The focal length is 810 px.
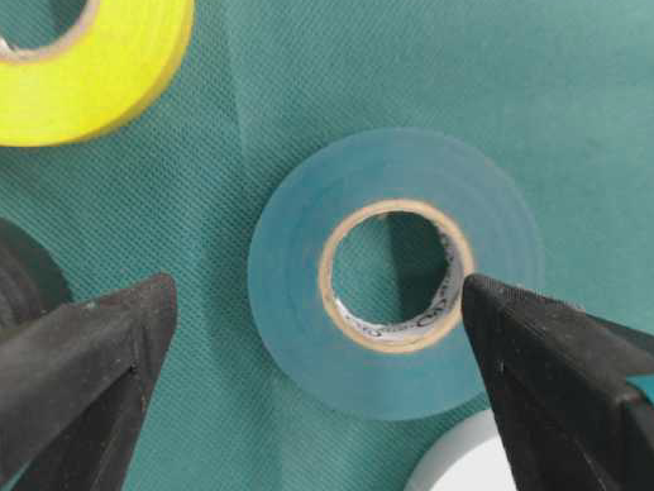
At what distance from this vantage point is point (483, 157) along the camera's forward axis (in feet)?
0.682

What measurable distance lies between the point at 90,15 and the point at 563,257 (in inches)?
5.32

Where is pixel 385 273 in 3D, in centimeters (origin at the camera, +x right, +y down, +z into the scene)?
(1.6, 0.8, 21.5)

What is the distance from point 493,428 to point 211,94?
0.371ft

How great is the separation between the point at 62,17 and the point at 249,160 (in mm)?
59

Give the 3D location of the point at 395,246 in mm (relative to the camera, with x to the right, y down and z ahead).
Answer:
(18, 0, 215)

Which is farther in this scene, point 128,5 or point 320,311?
point 320,311

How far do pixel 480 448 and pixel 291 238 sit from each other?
0.236 ft

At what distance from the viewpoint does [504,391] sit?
0.473 ft

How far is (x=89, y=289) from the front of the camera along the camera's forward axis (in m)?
0.211

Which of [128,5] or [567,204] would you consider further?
[567,204]

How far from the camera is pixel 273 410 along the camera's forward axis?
217 millimetres

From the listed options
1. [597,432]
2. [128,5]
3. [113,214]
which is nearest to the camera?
[597,432]

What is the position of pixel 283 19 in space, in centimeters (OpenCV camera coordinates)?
(-1.1, -5.8, 20.8)

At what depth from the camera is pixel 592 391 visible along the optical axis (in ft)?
0.351

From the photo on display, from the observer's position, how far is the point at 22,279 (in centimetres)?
19.2

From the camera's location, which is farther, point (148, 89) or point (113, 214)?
point (113, 214)

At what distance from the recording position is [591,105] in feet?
0.705

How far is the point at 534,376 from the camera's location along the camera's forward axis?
12.8 centimetres

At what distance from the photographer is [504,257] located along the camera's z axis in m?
0.212

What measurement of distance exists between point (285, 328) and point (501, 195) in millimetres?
66

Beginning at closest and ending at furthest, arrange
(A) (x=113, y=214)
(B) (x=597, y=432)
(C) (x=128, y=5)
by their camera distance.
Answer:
(B) (x=597, y=432), (C) (x=128, y=5), (A) (x=113, y=214)

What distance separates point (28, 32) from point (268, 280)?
86 millimetres
